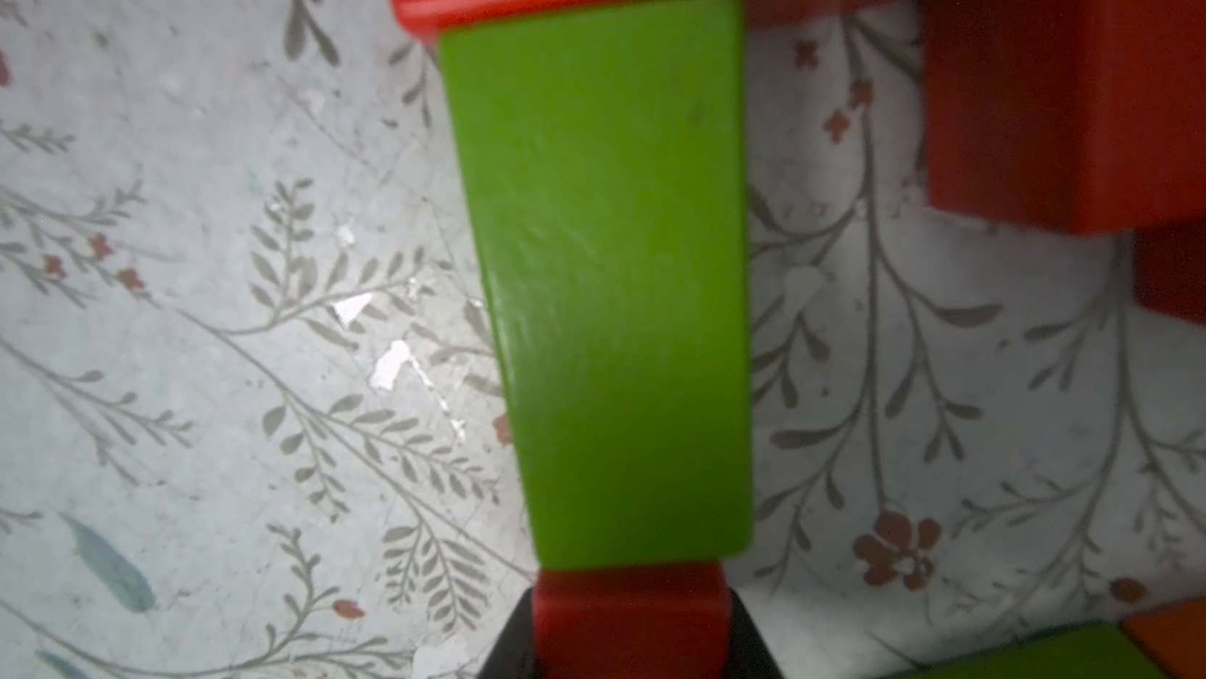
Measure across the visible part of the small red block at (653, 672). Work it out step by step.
Physical span: about 2.6 cm
Edge pixels: (540, 672), (722, 672)
Span in the image = 722 - 540 = 182 px
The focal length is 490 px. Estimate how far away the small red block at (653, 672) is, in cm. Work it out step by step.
Depth = focal length * physical span / span in the image = 490 * 2.6 / 182 = 7.0 cm
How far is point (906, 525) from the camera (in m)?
0.098
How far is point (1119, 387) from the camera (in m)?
0.087
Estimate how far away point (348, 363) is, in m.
0.089
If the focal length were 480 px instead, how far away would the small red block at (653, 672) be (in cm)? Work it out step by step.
Depth = focal length * physical span / span in the image = 480 * 2.6 / 182 = 6.9 cm
